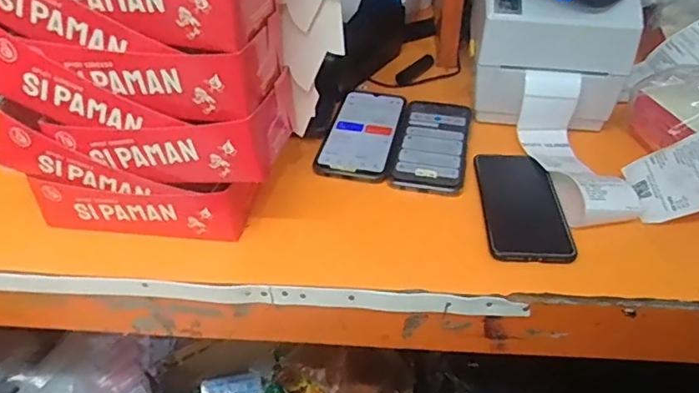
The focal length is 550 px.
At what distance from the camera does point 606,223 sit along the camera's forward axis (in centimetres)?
51.3

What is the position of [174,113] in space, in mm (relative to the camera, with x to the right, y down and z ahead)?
(-132, -63, 428)

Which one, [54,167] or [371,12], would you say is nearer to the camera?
[54,167]

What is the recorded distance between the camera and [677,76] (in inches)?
24.11

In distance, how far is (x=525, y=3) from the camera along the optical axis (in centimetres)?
58.5

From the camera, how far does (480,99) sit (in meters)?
0.66

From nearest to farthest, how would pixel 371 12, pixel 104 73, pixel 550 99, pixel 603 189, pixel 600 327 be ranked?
1. pixel 104 73
2. pixel 600 327
3. pixel 603 189
4. pixel 550 99
5. pixel 371 12

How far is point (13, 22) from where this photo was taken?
40.9cm

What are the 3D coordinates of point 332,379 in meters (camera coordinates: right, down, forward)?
(-0.026, 0.311, 0.953)

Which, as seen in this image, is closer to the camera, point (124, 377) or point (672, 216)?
point (672, 216)

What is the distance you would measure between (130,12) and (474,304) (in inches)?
13.64

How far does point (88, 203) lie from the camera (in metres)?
0.50

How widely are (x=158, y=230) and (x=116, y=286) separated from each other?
0.06m

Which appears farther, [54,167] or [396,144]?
[396,144]

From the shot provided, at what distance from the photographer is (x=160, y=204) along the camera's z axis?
488mm

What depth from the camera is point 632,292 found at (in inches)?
18.78

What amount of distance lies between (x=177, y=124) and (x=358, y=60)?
0.35 metres

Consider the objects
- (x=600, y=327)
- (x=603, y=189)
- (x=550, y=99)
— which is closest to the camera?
(x=600, y=327)

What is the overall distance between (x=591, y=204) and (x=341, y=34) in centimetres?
28.3

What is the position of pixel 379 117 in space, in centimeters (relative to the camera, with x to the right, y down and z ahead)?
(3.7, -9.6, 66.5)

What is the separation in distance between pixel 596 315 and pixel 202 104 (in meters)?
0.37

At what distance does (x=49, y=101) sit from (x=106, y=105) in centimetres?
4.7

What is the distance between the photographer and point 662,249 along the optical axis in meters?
0.50
